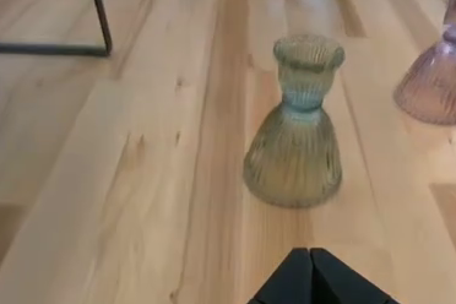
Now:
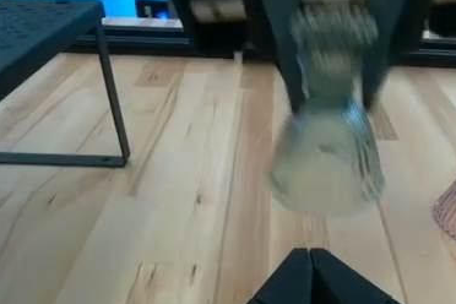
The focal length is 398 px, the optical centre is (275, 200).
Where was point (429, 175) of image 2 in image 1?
[393, 67]
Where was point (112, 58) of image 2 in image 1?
out of view
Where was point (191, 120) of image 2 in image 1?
[169, 18]
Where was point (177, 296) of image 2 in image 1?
[164, 155]
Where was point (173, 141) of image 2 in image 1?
[153, 36]
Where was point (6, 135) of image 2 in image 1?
out of view
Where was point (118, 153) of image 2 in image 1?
[101, 44]
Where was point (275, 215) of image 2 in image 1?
[250, 95]
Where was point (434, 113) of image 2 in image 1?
[403, 16]
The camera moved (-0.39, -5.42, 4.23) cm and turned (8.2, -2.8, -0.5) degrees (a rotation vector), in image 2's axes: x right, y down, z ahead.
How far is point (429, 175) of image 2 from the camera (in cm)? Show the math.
Match in image 1: (393, 67)
Lens distortion: small
With the camera's turn undone = (393, 67) rotated by (-8.2, 2.8, 0.5) degrees = (411, 127)
Shift in y = 127 - 175 = -48 px
Pixels from centre = 127 - 200 = -73 px
Depth = (focal length · move down - pixels from centre · move ahead) / shift = (398 · (-5.42) - (-73) · 4.23) / (-48) = (-2157.16 - (-308.79)) / (-48) = -1848.37 / (-48) = 38.5 cm
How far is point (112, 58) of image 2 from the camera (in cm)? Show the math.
Match in image 1: out of view, so can't triangulate
Depth by eye ≈ 59.4 cm
